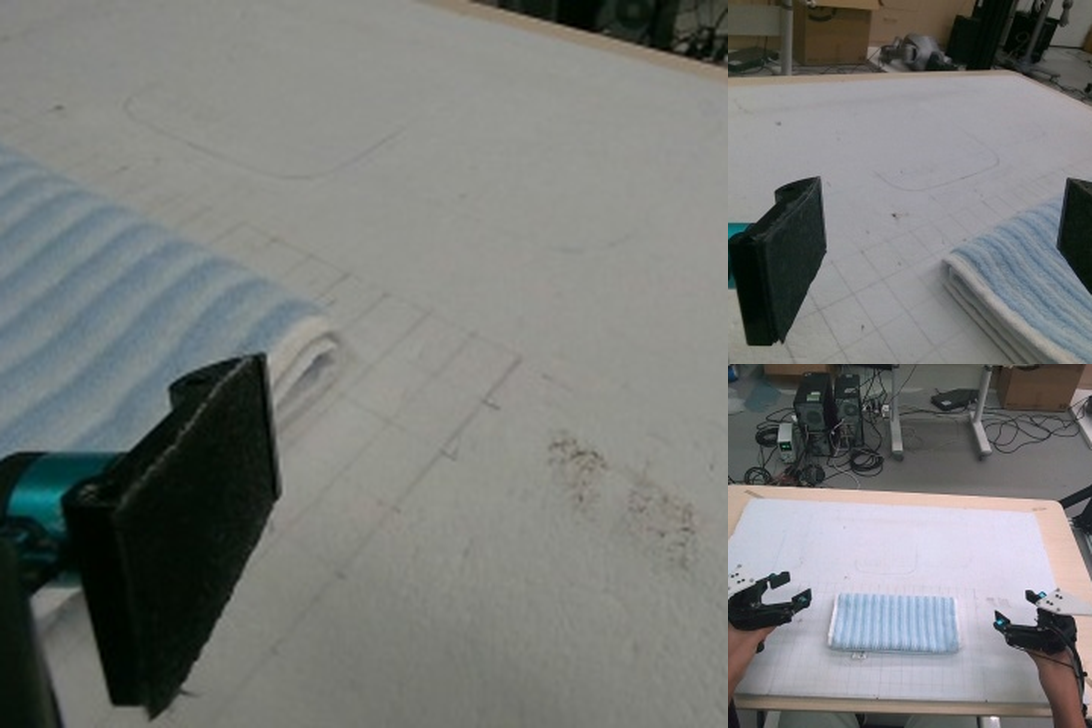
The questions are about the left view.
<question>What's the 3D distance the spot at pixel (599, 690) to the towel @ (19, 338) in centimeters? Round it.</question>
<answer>22</answer>
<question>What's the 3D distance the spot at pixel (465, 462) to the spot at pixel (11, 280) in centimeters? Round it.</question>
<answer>19</answer>
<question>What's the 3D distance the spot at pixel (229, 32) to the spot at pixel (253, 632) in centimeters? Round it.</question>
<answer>39</answer>
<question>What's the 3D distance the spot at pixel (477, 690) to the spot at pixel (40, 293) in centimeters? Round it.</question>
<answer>21</answer>
